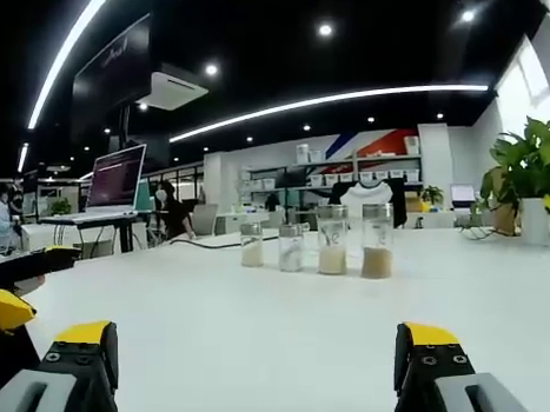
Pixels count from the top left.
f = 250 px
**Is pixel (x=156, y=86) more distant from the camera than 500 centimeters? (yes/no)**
no

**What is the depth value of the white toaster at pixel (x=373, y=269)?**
not in this picture

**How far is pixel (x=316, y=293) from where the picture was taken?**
32.7 centimeters

